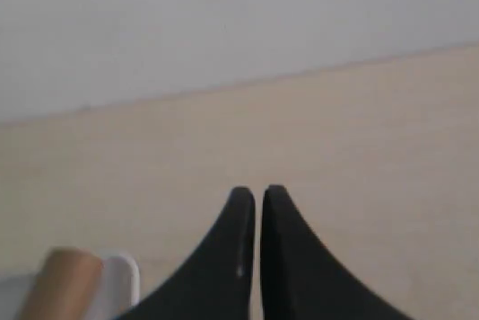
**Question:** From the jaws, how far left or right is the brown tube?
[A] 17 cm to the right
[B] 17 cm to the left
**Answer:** B

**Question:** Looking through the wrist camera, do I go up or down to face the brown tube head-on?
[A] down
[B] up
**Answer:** A

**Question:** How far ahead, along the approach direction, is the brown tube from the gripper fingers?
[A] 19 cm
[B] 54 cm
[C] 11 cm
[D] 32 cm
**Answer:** A

